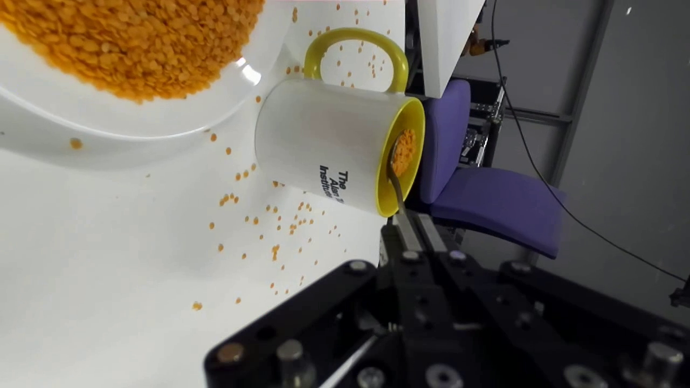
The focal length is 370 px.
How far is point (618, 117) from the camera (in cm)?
242.7
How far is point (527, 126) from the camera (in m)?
2.670
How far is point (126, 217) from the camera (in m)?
0.185
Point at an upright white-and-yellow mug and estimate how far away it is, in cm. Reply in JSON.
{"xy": [323, 137], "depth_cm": 22.9}
